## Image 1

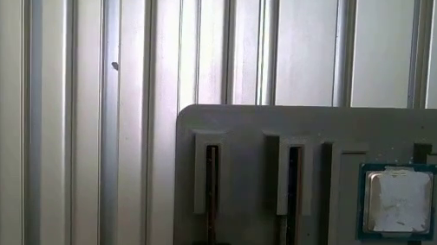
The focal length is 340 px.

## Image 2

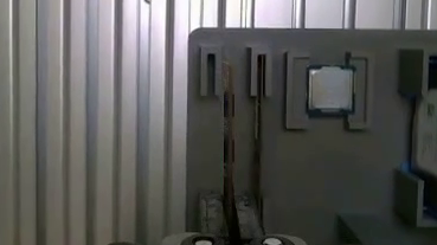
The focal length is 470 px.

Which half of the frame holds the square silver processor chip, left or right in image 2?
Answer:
right
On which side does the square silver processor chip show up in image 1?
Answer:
right
